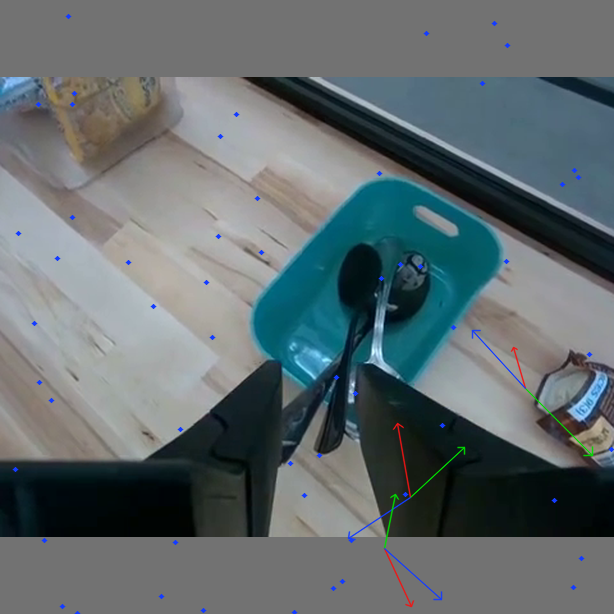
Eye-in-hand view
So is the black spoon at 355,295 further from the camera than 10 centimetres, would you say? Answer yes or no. Yes
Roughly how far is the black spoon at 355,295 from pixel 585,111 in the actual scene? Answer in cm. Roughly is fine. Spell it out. One hundred seventy centimetres
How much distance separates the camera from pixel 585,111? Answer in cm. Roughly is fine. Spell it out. One hundred fifty-three centimetres
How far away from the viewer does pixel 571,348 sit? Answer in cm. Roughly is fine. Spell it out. Thirty centimetres
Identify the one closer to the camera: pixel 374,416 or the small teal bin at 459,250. Pixel 374,416
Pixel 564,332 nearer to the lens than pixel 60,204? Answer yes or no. Yes
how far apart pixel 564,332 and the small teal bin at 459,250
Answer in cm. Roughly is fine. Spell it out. Ten centimetres
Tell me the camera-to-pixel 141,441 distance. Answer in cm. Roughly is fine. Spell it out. Twenty-eight centimetres
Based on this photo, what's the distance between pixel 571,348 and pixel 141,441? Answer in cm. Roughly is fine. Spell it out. Thirty-one centimetres
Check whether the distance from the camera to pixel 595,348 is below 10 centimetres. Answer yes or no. No
